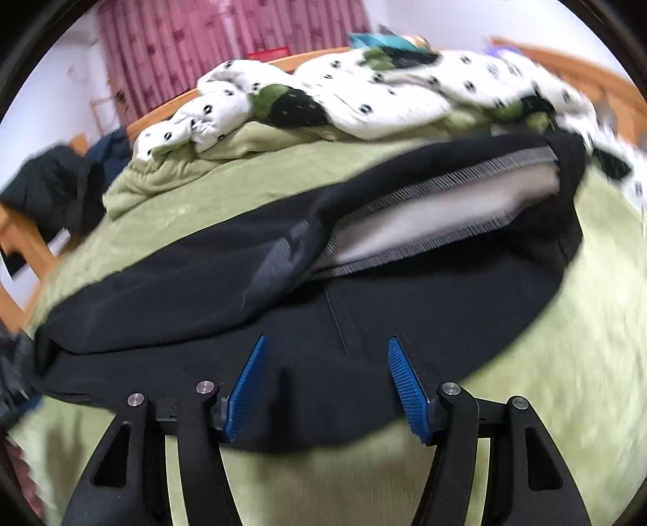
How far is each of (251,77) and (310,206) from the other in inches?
18.25

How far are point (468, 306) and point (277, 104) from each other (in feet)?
1.836

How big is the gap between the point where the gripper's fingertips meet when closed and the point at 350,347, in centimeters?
3.6

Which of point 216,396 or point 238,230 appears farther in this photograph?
point 238,230

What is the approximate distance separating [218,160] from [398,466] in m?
0.684

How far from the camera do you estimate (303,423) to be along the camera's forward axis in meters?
0.132

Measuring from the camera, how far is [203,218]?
37.5 cm

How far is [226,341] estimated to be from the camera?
0.180m

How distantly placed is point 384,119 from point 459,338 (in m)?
0.460

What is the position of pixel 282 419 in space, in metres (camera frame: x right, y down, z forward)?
(-0.029, 0.089, 0.135)

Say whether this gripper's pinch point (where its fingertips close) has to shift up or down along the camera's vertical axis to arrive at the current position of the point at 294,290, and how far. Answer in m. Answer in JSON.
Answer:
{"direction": "up", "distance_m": 0.024}

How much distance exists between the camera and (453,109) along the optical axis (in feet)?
1.410

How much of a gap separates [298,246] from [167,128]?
602mm

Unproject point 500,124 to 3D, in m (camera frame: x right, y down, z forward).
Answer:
(0.415, -0.364, 0.410)

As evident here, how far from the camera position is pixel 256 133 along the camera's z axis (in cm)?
50.8

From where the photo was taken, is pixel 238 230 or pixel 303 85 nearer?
pixel 238 230

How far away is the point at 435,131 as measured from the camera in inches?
18.36

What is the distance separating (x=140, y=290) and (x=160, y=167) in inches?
18.38

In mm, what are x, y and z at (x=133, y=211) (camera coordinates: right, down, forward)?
(-570, -190, 547)

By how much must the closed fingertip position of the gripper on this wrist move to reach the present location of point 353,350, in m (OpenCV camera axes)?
(0.016, 0.013, 0.030)

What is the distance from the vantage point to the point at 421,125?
1.484 feet

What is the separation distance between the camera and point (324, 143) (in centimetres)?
51.7

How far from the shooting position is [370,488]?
10.1cm

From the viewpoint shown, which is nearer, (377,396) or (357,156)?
(377,396)

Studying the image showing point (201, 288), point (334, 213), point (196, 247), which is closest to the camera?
point (334, 213)

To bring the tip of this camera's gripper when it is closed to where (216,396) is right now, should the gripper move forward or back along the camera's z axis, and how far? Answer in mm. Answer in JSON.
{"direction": "back", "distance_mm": 59}

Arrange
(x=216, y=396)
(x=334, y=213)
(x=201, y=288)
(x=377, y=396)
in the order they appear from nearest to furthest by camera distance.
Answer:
(x=216, y=396)
(x=377, y=396)
(x=334, y=213)
(x=201, y=288)
